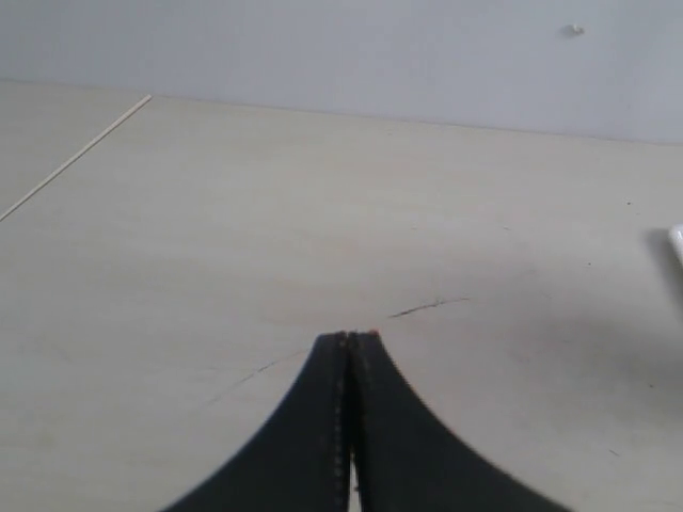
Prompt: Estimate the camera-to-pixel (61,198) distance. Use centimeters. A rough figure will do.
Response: 50 cm

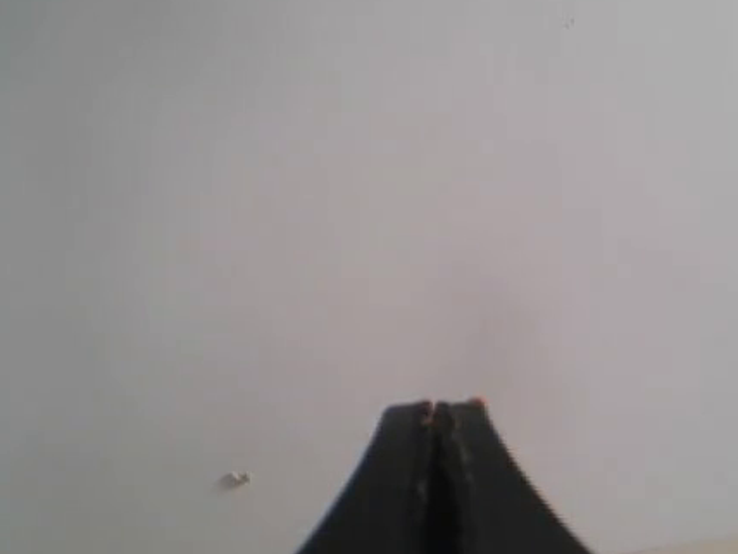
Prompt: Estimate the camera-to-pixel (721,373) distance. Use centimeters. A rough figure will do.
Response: 88 cm

